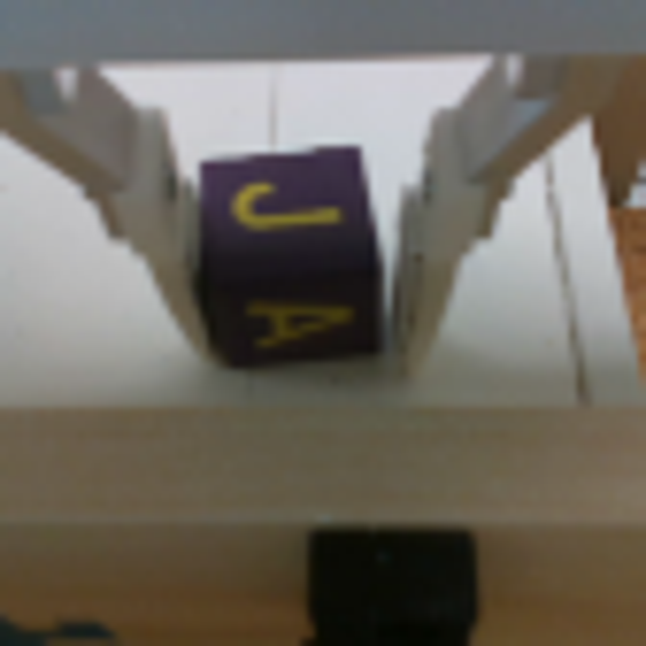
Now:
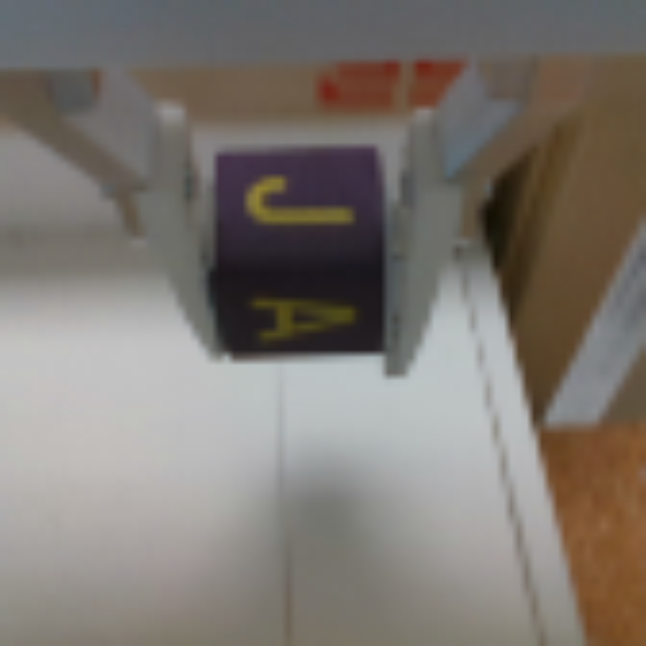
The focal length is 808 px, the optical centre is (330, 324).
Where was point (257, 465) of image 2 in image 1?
[241, 133]
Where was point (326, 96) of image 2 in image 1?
out of view
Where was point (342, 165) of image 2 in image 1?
moved
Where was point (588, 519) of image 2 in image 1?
out of view
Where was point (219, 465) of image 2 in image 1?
[195, 132]
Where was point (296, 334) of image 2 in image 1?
moved
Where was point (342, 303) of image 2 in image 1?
moved
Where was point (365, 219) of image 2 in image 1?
moved
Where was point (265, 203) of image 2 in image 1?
moved
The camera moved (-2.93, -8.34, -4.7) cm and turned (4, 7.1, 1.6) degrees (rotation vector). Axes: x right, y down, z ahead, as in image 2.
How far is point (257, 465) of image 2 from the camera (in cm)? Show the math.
In image 1: (241, 133)
Lens distortion: small
With the camera's turn undone = (241, 133) rotated by (-4, -7.1, -1.6) degrees = (135, 192)
Disparity in y = 192 - 465 = -273 px
Pixels from centre = 192 - 324 = -132 px
Depth = (focal length · move down - pixels from centre · move ahead) / disparity = (808 · (-8.34) - (-132) · (-4.7)) / (-273) = (-6738.72 - 620.4) / (-273) = -7359.12 / (-273) = 27.0 cm
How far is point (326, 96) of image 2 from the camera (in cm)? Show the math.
In image 1: out of view, so can't triangulate
Estimated depth ≈ 23.9 cm
